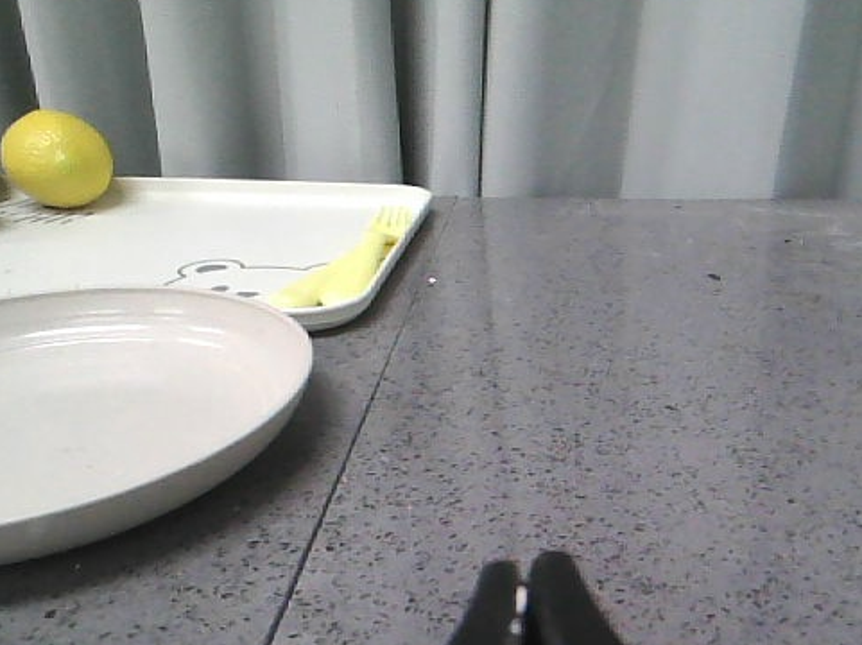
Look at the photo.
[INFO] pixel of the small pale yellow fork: (x=344, y=269)
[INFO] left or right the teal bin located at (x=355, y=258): not in this picture
